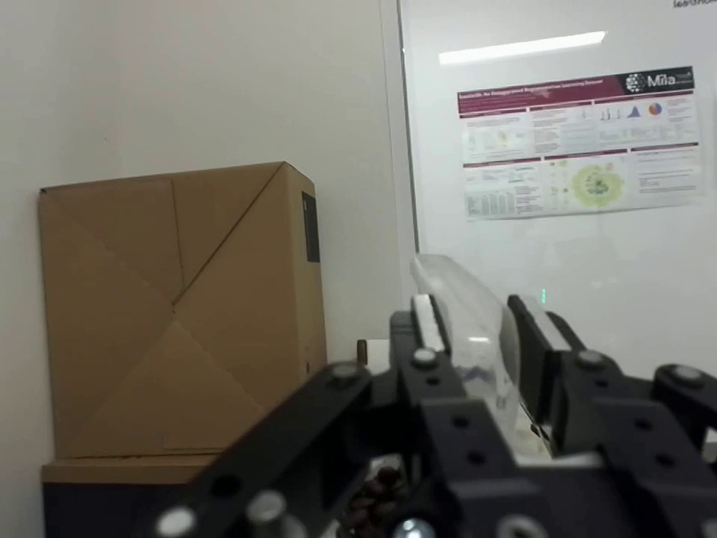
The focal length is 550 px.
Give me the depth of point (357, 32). The camera is 114.7 cm from point (357, 32).
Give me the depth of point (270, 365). The camera is 100.7 cm from point (270, 365).
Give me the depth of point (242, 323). The camera is 101.1 cm from point (242, 323).
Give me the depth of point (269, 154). The camera is 117.3 cm from point (269, 154).
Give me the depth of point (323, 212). The camera is 116.7 cm from point (323, 212).
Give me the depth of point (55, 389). The camera is 103.9 cm from point (55, 389).
